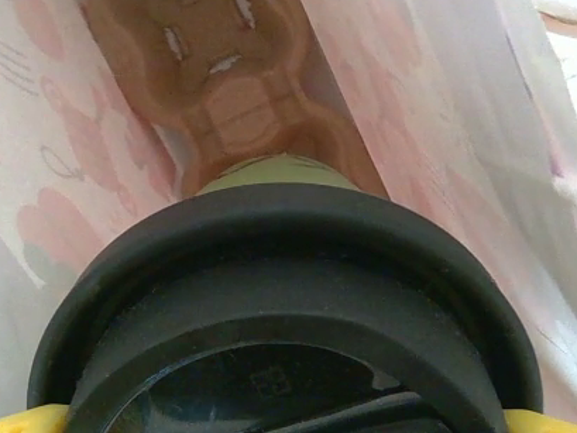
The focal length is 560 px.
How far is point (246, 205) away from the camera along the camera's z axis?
0.261ft

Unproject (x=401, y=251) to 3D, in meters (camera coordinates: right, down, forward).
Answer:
(0.016, 0.005, 0.081)

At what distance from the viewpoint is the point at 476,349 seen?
0.090 metres

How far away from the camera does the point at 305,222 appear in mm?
79

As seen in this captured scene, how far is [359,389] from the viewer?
7.5cm

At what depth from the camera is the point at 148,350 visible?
70 millimetres

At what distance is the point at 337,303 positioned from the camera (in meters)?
0.072

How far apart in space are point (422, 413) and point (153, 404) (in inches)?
1.44

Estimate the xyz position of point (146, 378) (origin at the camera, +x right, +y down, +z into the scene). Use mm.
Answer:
(-19, 21, 72)

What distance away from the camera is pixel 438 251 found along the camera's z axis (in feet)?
0.268

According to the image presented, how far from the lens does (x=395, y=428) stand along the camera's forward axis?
0.241 ft

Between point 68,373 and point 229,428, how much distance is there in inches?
1.13

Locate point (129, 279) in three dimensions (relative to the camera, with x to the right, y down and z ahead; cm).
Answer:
(-2.3, 0.9, 8.0)

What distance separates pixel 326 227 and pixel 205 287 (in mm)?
19

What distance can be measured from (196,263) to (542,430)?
0.183 feet

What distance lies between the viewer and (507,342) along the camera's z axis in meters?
0.088

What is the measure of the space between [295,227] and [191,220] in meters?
0.015

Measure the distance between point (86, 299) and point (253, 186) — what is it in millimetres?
30
